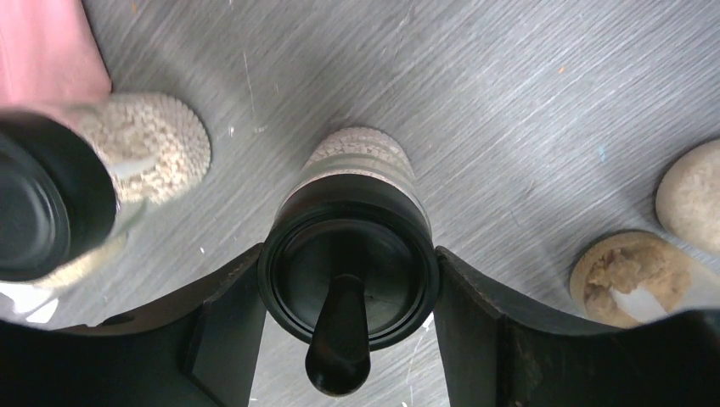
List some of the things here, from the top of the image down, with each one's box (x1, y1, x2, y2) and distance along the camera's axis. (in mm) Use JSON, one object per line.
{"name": "pink cloth", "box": [0, 0, 111, 106], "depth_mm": 195}
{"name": "glass jar", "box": [0, 93, 211, 320], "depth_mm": 129}
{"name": "glass jar", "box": [288, 127, 430, 230], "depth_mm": 164}
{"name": "glass jar", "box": [570, 231, 720, 328], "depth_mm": 190}

